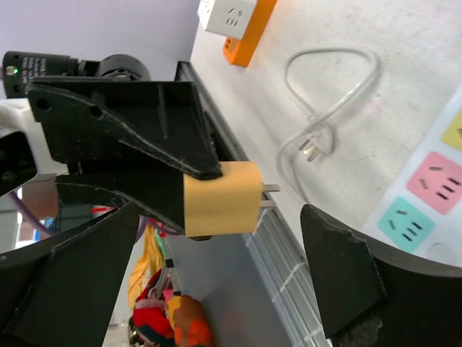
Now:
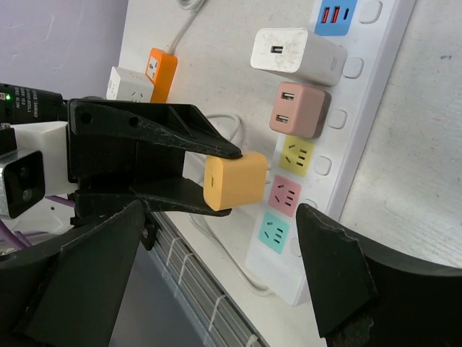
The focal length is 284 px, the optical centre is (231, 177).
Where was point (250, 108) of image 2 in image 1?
[399, 43]
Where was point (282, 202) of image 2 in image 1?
[432, 190]
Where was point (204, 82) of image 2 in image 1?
[328, 0]
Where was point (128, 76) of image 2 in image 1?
out of view
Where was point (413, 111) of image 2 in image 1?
out of view
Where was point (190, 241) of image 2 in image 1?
[273, 195]
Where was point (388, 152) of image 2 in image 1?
out of view
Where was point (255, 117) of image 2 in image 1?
[403, 58]
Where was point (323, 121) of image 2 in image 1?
out of view
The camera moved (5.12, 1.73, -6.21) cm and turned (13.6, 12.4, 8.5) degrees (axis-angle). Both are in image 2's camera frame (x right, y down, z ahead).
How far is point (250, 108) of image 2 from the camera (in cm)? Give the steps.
Same point in image 1: (399, 43)
Lens distortion: small
With the camera's turn undone = (399, 43) rotated by (-13.6, -12.4, -8.5) degrees = (302, 111)
Shift in x = 302 - 250 = 52 px
Pixels from centre = 302 - 231 = 71 px
Depth = (focal length · move right - pixels from centre · move ahead) / shift = (284 · 5.12 - 71 · (-6.21)) / 52 = (1454.08 - (-440.91)) / 52 = 1894.99 / 52 = 36.4 cm
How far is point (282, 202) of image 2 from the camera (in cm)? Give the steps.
Same point in image 1: (432, 190)
Lens distortion: small
With the camera's turn undone = (432, 190) rotated by (-13.6, -12.4, -8.5) degrees = (359, 231)
Shift in x = 359 - 282 = 77 px
Pixels from centre = 359 - 231 = 128 px
Depth = (focal length · move right - pixels from centre · move ahead) / shift = (284 · 5.12 - 128 · (-6.21)) / 77 = (1454.08 - (-794.88)) / 77 = 2248.96 / 77 = 29.2 cm
